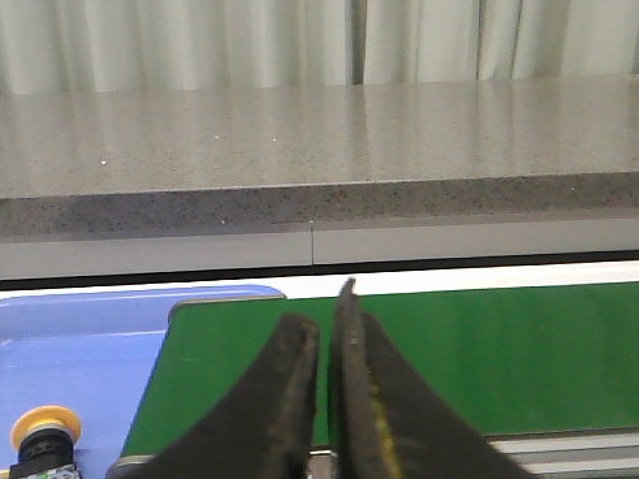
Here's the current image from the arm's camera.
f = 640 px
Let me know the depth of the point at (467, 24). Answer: 110.8 cm.
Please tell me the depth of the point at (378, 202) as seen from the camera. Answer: 61.0 cm.
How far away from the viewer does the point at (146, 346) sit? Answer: 51.5 cm.
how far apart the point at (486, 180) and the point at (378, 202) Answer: 10.5 cm.
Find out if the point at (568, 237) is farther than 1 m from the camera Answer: No.
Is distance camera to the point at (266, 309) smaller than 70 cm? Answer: Yes.
